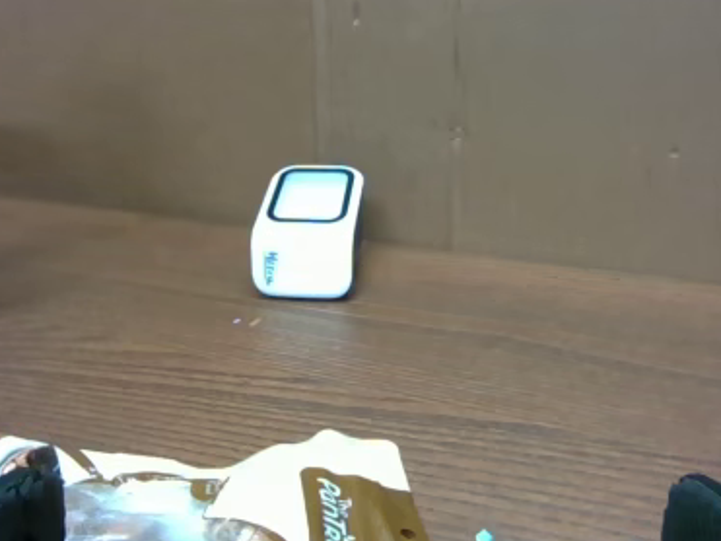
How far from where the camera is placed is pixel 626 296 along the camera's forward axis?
0.545 m

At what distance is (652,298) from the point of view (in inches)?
21.41

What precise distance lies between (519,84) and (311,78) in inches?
8.10

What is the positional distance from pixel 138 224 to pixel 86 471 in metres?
0.449

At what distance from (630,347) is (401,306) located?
0.184m

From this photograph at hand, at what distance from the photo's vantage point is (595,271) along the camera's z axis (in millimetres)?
597

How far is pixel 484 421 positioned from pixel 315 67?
39.4 cm

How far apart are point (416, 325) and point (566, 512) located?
8.31 inches

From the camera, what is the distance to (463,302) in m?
0.545

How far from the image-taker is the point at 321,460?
0.337 m

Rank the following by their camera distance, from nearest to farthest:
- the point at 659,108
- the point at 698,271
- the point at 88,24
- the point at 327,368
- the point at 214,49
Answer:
1. the point at 327,368
2. the point at 659,108
3. the point at 698,271
4. the point at 214,49
5. the point at 88,24

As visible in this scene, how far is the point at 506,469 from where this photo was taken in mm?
359

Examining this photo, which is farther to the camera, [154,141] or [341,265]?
[154,141]

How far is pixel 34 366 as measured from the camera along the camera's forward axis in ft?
1.536

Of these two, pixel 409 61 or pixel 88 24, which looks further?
pixel 88 24

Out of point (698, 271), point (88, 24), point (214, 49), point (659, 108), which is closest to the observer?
point (659, 108)

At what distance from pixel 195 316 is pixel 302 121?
9.51 inches

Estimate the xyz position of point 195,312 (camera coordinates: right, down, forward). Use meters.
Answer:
(-0.141, 0.036, 0.542)

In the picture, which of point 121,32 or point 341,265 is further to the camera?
point 121,32

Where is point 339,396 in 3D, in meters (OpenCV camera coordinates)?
(-0.014, 0.085, 0.428)

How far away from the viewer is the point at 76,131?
0.786 m

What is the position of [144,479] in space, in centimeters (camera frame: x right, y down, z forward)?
(-11.7, 11.4, 34.2)

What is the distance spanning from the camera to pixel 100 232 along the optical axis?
72.3 centimetres
